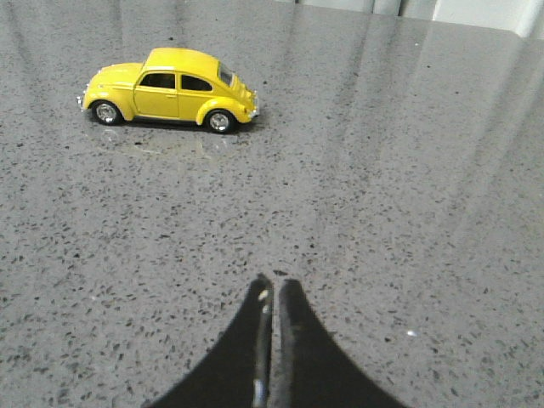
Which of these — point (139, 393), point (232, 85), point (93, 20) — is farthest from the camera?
point (93, 20)

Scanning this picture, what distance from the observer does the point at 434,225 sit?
0.221 meters

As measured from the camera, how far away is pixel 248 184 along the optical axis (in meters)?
0.231

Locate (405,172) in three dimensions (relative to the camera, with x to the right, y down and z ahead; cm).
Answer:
(8.0, -1.4, 25.8)

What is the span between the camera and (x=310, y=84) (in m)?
0.349

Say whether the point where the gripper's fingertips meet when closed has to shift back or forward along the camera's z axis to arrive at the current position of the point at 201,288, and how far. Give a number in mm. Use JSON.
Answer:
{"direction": "forward", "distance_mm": 54}

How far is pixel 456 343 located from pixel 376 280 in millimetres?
39

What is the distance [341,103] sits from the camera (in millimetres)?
329

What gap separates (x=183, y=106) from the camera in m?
0.260

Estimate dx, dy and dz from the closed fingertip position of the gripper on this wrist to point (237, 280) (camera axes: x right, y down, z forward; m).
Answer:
(-0.017, 0.004, 0.060)

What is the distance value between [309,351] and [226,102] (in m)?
0.205

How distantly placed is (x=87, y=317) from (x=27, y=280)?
1.25 inches

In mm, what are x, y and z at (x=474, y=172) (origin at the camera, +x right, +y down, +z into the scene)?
(127, -14, 268)

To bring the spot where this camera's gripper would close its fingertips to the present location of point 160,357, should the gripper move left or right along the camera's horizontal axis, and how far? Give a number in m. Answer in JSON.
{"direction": "left", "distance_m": 0.041}

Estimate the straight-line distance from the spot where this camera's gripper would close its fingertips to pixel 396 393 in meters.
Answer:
0.063

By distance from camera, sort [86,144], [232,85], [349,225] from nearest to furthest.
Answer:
[349,225] < [86,144] < [232,85]

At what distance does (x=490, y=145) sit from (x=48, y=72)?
0.324m

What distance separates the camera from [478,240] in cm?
21.7

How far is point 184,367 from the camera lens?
0.476 feet

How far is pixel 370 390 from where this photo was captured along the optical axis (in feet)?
0.216

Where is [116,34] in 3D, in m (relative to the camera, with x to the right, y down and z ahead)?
(-0.145, -0.147, 0.383)

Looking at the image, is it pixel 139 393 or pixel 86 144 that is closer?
pixel 139 393

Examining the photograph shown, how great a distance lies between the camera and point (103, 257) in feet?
0.584

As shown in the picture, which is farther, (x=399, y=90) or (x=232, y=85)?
(x=399, y=90)

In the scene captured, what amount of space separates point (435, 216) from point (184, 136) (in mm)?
157

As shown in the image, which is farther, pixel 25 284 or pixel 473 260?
pixel 473 260

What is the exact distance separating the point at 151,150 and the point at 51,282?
102 millimetres
